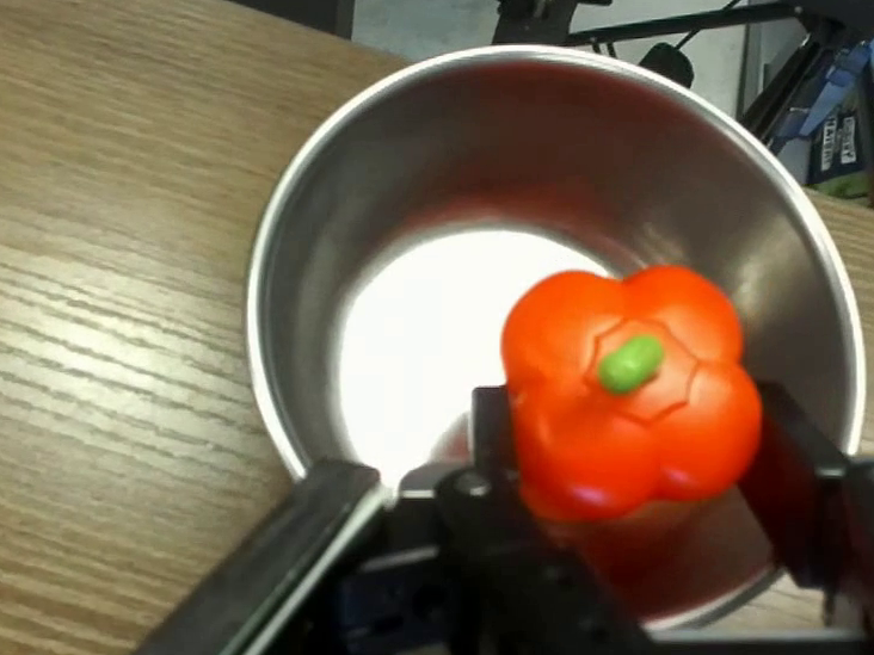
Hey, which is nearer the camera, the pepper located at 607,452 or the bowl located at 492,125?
the pepper
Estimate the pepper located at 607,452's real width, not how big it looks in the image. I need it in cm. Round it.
4 centimeters
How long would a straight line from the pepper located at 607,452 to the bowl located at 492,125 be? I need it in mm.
92 millimeters
